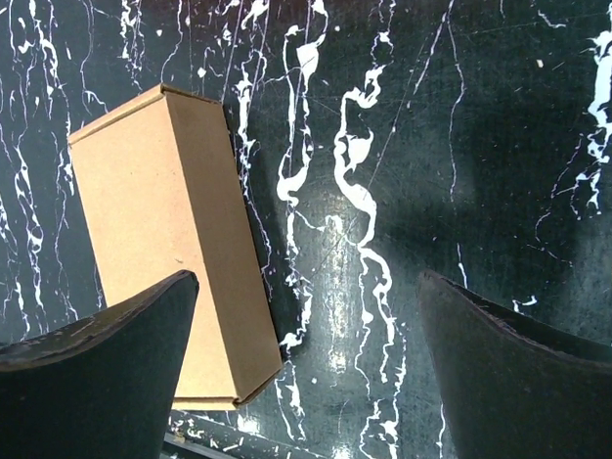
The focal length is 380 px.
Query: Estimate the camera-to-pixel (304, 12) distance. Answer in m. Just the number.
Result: 0.222
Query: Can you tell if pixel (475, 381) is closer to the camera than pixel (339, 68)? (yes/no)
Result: yes
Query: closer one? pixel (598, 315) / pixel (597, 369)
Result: pixel (597, 369)
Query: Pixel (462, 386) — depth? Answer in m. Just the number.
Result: 0.105
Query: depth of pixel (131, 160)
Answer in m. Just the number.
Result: 0.226
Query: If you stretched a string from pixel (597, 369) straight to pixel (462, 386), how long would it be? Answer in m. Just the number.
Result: 0.054
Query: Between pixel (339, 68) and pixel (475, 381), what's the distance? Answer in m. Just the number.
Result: 0.178
